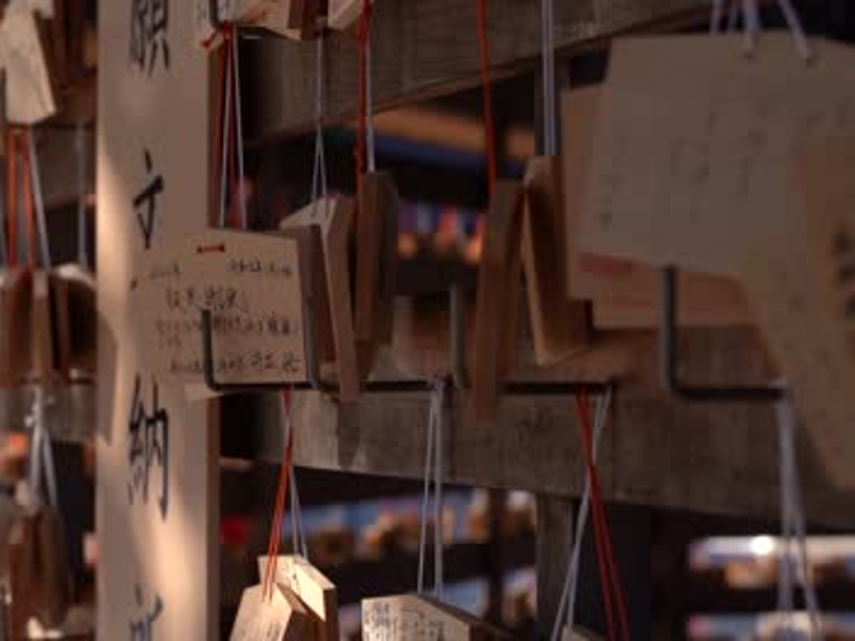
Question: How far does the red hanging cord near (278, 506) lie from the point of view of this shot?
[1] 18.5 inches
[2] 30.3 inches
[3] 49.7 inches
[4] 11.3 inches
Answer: 3

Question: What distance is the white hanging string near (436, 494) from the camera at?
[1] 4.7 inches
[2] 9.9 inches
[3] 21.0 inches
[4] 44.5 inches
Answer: 4

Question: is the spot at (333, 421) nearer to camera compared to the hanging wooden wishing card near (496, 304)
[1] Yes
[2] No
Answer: 2

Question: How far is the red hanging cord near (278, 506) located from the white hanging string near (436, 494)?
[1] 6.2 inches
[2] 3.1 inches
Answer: 1

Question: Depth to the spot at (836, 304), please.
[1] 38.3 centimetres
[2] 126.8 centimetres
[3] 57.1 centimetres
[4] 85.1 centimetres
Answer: 4

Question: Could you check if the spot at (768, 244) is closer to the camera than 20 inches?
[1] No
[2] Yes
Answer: 1

